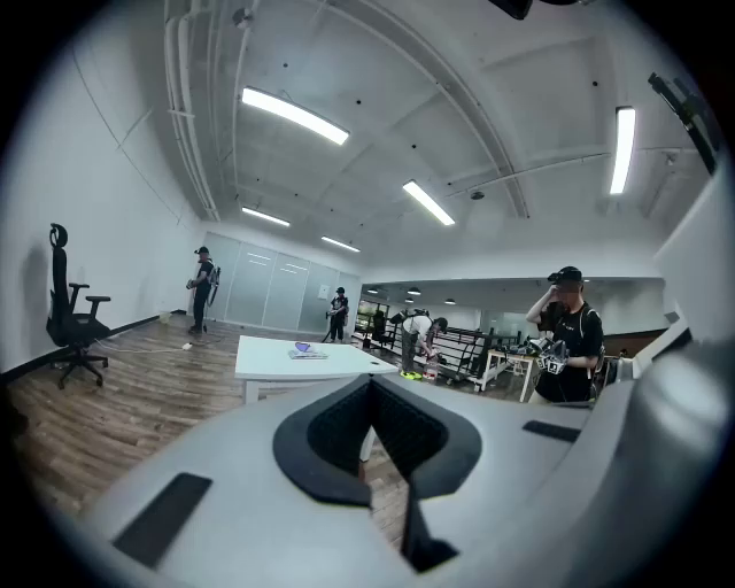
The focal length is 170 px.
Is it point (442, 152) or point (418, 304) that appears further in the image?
point (418, 304)

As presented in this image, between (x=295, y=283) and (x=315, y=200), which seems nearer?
(x=315, y=200)

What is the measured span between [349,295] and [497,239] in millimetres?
4810

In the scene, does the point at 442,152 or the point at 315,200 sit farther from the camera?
the point at 315,200

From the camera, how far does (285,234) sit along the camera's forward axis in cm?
495.5

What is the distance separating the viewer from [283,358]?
0.820 meters

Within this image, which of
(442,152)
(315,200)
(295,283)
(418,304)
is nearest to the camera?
(442,152)

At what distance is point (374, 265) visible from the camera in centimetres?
606.8

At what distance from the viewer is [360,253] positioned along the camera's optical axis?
650.8 cm

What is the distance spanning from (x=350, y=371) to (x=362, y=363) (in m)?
0.184

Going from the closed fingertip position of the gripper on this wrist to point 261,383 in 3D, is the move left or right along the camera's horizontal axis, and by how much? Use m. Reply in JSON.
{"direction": "left", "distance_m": 0.440}

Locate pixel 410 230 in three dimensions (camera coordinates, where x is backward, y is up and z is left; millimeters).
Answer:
(-4815, 1833, -1247)

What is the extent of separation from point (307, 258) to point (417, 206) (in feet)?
11.950

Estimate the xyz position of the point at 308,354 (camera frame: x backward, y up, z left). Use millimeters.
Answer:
(-914, -345, 333)

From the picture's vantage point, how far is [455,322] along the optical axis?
588.1cm

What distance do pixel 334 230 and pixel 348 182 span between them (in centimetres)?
226.9

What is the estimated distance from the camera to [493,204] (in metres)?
2.784

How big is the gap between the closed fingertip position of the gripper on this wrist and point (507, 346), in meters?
3.424

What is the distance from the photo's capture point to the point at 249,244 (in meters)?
4.367

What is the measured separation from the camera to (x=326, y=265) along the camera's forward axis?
575.1cm

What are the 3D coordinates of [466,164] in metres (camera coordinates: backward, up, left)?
(-2.199, 2.077, -1.601)

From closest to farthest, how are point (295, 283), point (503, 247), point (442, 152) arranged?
point (442, 152)
point (503, 247)
point (295, 283)

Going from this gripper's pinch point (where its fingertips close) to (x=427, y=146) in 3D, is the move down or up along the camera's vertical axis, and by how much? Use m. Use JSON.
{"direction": "up", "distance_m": 2.305}

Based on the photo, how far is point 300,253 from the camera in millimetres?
5231

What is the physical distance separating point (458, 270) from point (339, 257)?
3985 millimetres

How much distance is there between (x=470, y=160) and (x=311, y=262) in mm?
4927

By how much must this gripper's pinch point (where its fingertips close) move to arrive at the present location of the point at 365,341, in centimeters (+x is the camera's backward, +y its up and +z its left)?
(-487.7, -138.5, 6.7)
